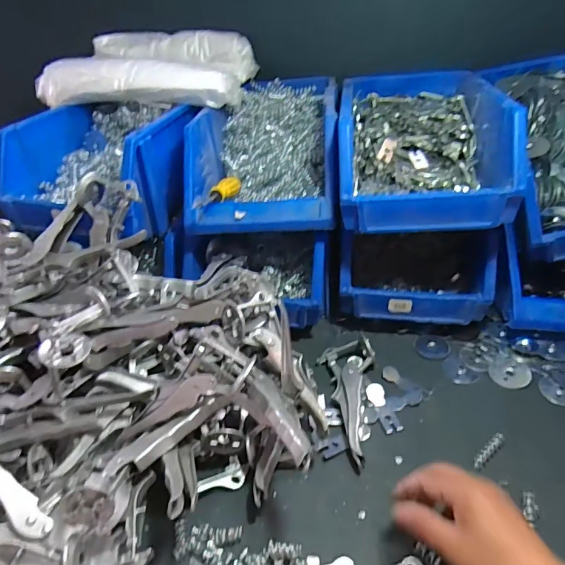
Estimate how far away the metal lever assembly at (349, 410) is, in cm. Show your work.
Edges: (319, 356), (361, 469)
Physical size ≈ 14.5 cm
Apparent size = √((361 − 319)² + (469 − 356)²) = 121 px
Focal length ≈ 420 px
Distance = focal length × physical size / apparent size = 420 × 14.5 / 121 = 50.3 cm
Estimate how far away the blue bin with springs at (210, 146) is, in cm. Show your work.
Edges: (284, 80), (283, 231)
Physical size ≈ 22.6 cm
Apparent size = √((284 − 283)² + (231 − 80)²) = 151 px
Distance = focal length × physical size / apparent size = 420 × 22.6 / 151 = 62.9 cm
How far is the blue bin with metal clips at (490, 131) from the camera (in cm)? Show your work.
Edges: (338, 151), (525, 151)
Physical size ≈ 26.5 cm
Apparent size = 525 − 338 = 187 px
Distance = focal length × physical size / apparent size = 420 × 26.5 / 187 = 59.5 cm
